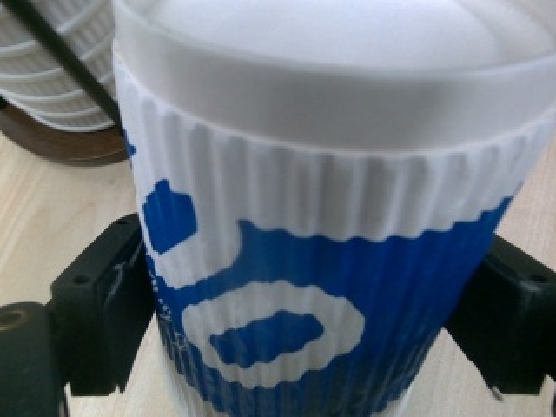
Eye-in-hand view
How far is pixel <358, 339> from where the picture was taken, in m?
0.07 meters
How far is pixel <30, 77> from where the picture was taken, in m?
0.12 meters
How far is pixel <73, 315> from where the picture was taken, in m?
0.06 meters
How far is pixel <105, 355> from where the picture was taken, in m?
0.07 meters
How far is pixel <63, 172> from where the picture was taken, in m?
0.17 meters
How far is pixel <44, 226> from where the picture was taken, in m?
0.17 meters
